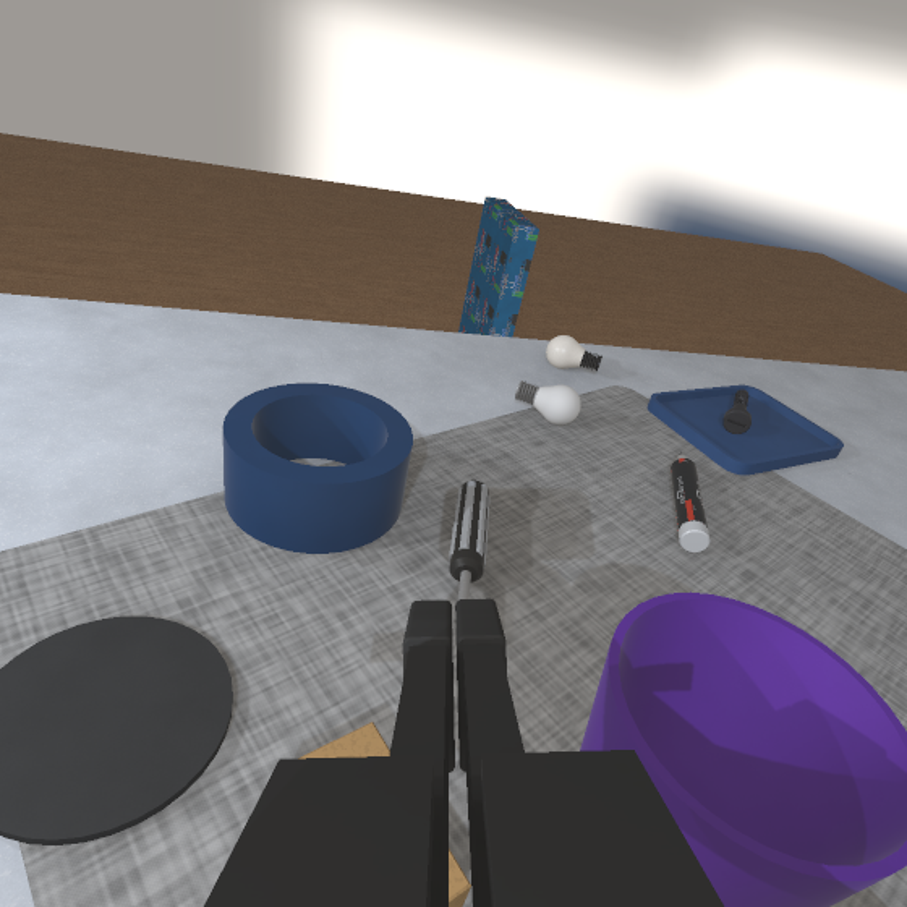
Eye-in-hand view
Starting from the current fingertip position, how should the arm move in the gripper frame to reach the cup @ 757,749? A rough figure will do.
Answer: 10 cm right, 6 cm down, 7 cm forward.
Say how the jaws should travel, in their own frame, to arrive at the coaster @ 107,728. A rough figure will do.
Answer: 13 cm left, 6 cm down, 9 cm forward.
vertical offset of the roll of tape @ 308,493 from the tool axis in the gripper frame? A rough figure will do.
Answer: 2 cm up.
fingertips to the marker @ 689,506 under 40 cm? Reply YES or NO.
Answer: YES.
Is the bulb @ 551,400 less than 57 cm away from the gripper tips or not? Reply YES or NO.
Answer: YES.
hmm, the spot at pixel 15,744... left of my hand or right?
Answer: Left.
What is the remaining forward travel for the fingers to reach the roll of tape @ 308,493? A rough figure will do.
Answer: 17 cm.
